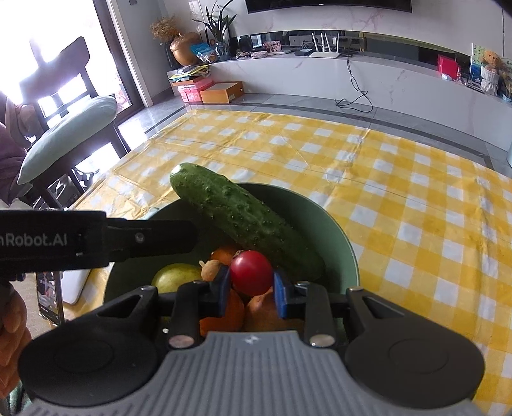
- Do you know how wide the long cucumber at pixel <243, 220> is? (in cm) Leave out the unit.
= 3.7
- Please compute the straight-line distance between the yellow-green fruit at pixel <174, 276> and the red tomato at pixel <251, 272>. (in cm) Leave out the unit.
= 8.8
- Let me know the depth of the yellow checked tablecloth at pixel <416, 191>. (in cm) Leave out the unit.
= 27.3
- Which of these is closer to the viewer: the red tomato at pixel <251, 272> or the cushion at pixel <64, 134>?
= red tomato
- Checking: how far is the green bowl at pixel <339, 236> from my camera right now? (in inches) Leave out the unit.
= 6.5
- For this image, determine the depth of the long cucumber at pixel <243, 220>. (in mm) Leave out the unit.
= 177
